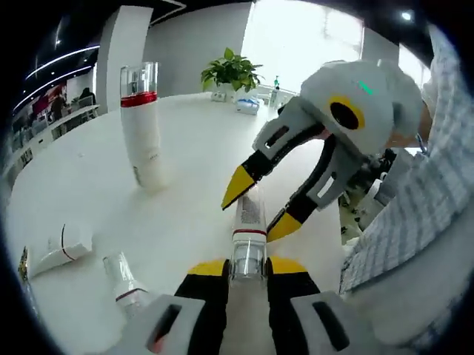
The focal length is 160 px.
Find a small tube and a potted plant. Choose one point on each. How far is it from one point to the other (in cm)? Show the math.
Small tube: pixel (249, 238), depth ≈ 11.4 cm
Potted plant: pixel (232, 72), depth ≈ 76.1 cm
Offset across the image ≈ 73.8 cm
Depth offset = 76.1 - 11.4 = 64.7 cm
Total distance = √(offset across the image² + depth offset²) = √(73.8² + 64.7²) = 98.1 cm
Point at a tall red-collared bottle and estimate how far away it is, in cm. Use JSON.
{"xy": [138, 80], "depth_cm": 10.5}
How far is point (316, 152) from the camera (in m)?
0.40
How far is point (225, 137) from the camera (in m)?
0.37
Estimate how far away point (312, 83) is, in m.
0.08
